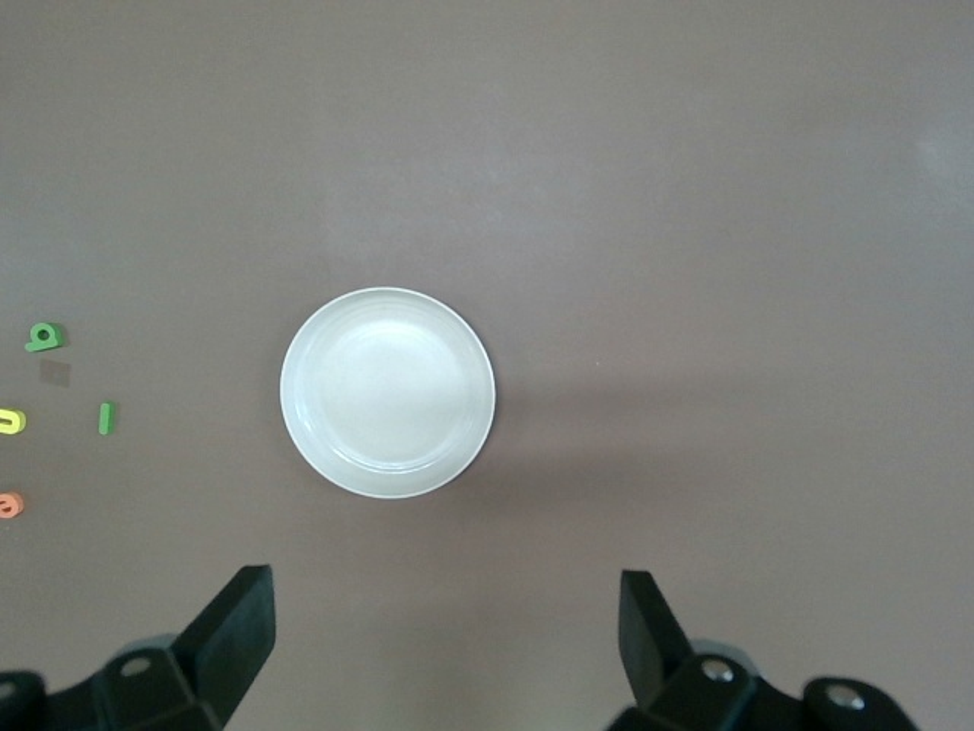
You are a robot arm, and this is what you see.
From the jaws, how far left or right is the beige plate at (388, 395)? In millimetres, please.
Left 83 mm.
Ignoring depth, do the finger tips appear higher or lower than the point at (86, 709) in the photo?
Higher.
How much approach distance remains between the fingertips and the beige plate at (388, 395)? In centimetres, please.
40.4 cm.
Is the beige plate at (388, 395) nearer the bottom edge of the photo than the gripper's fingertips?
No.
